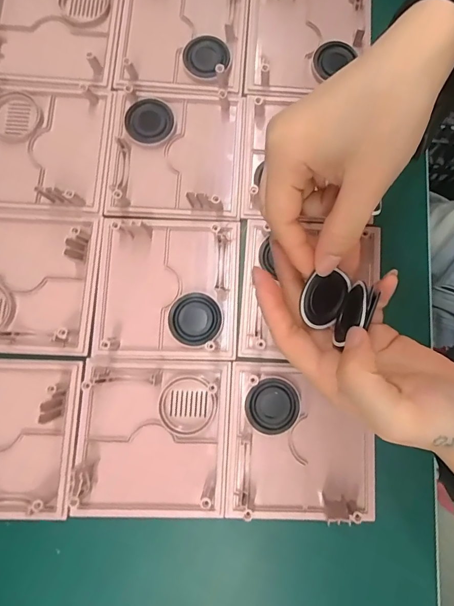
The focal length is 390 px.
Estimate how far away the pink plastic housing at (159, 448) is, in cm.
28.0
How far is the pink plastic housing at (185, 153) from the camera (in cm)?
31.7
